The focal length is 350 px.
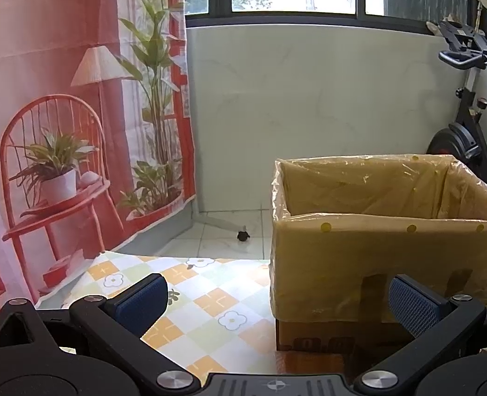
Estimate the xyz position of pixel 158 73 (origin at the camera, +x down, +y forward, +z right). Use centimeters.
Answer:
(-48.4, 127.8, -34.3)

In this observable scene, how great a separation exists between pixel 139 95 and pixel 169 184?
1.332ft

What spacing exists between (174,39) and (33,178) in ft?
2.63

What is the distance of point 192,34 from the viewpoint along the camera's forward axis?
60.77 inches

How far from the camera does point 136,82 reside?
118.7 centimetres

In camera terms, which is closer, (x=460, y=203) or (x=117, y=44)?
(x=460, y=203)

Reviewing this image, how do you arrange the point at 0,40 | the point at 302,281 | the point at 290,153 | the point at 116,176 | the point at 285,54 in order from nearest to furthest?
1. the point at 302,281
2. the point at 0,40
3. the point at 116,176
4. the point at 285,54
5. the point at 290,153

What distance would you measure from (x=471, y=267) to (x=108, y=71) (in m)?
1.15

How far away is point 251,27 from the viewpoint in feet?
4.98

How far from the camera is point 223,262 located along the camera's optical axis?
64.4cm

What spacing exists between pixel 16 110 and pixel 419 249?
0.99 metres

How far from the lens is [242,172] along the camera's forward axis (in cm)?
180.2

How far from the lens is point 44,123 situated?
888mm

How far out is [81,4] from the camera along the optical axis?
34.84 inches

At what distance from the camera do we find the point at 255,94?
5.393 feet

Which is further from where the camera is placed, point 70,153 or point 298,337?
point 70,153

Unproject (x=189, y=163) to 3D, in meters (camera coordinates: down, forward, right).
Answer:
(-0.157, 1.548, -0.245)
